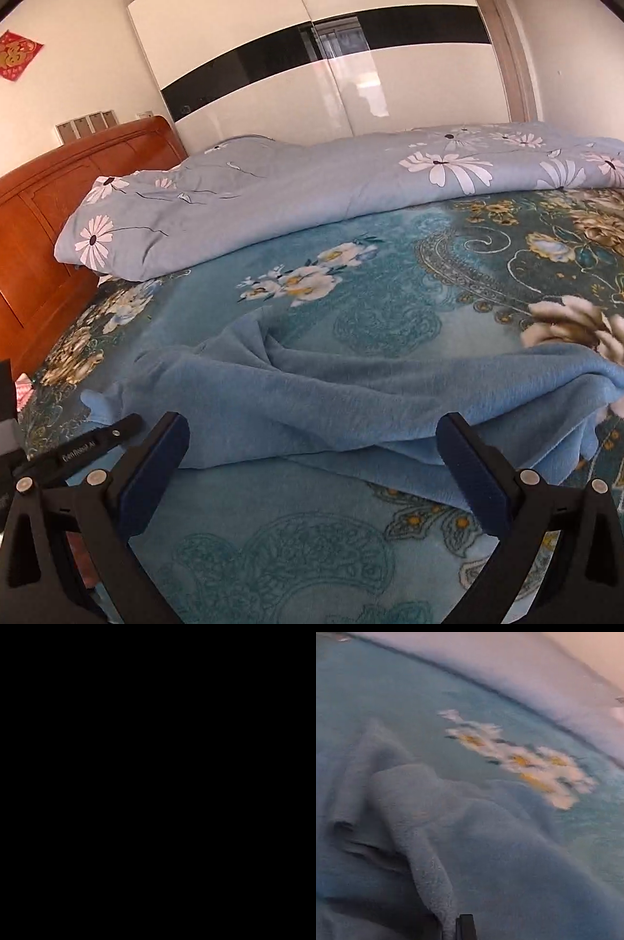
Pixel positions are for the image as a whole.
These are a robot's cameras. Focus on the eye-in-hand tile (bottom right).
Point 512,739 sits deeper in the scene than point 348,835, by 285 mm.
Weighing point 402,830 against point 607,826 for camera distance, the nearer is point 402,830.
The camera sees point 535,883 at a depth of 173 mm.
